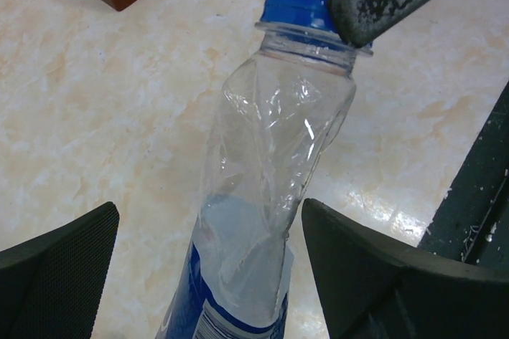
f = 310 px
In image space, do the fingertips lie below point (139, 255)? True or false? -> false
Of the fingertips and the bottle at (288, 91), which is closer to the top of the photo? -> the bottle at (288, 91)
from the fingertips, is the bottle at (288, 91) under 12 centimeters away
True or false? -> true
